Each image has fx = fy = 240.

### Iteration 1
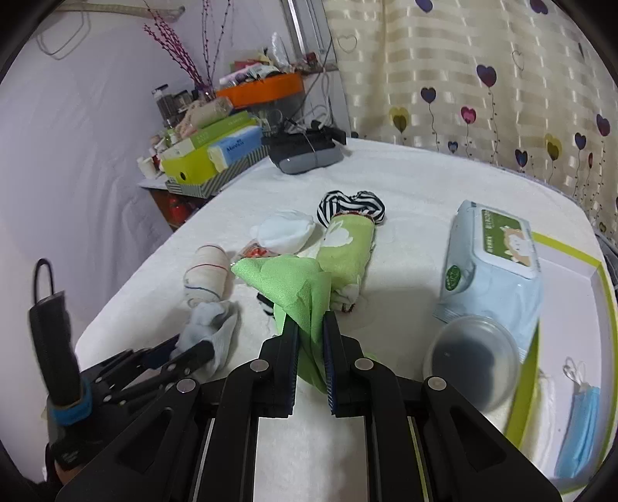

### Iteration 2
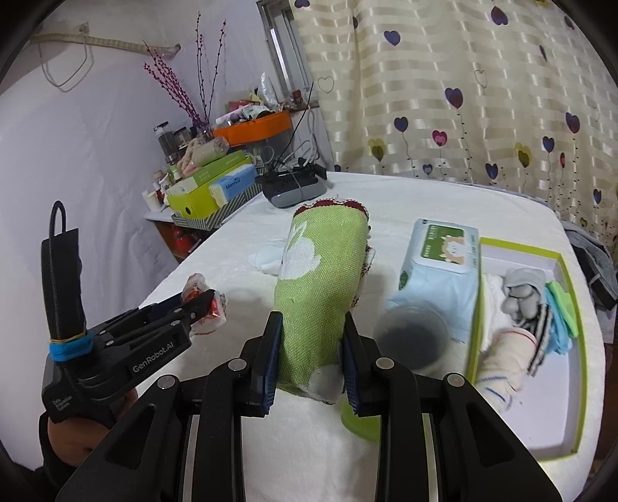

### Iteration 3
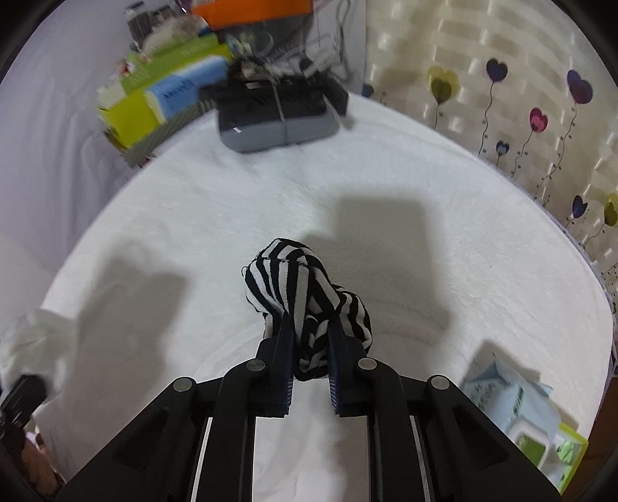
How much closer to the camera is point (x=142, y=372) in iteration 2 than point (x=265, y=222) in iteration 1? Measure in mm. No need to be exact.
171 millimeters.
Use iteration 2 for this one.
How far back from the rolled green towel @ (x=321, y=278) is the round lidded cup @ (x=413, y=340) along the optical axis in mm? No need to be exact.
61 millimeters.
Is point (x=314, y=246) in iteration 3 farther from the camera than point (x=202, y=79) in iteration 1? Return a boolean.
False
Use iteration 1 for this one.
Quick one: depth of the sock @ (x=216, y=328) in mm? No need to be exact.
201 millimeters.
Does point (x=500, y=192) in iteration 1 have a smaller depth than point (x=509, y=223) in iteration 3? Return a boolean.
False
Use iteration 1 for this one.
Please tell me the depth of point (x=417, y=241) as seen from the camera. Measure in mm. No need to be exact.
263 millimeters.
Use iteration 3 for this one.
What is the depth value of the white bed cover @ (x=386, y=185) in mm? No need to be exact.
215 millimeters.
